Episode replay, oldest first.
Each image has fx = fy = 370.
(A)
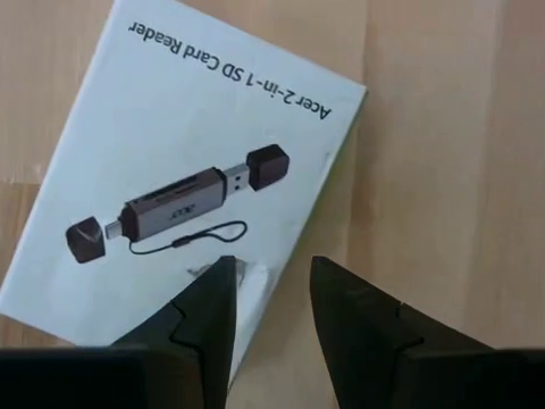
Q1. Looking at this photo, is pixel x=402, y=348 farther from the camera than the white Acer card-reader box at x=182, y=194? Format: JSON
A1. {"answer": false}

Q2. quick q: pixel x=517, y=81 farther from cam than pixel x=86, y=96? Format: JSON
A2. {"answer": true}

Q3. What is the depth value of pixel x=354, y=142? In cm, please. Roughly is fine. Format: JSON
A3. {"answer_cm": 16}

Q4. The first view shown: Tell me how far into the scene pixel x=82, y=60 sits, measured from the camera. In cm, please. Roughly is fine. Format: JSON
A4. {"answer_cm": 14}

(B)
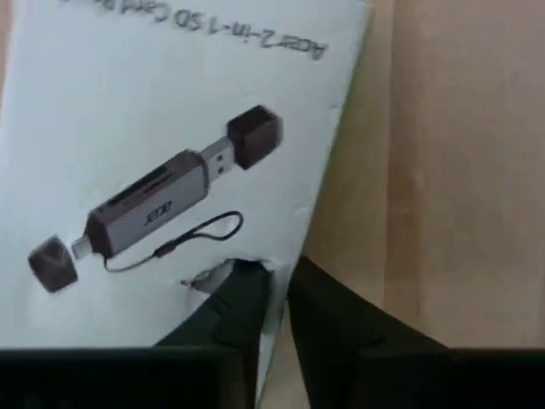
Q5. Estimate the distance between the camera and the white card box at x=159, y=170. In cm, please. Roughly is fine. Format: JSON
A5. {"answer_cm": 9}

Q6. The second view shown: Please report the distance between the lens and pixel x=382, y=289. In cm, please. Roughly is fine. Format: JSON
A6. {"answer_cm": 12}

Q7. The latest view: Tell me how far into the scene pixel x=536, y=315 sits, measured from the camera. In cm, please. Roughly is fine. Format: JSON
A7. {"answer_cm": 12}

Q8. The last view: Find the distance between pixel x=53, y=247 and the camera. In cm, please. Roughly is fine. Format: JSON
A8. {"answer_cm": 9}

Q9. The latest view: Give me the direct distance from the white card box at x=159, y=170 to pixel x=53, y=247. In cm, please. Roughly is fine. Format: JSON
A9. {"answer_cm": 4}

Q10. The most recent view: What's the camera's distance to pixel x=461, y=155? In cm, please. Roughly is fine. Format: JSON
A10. {"answer_cm": 11}

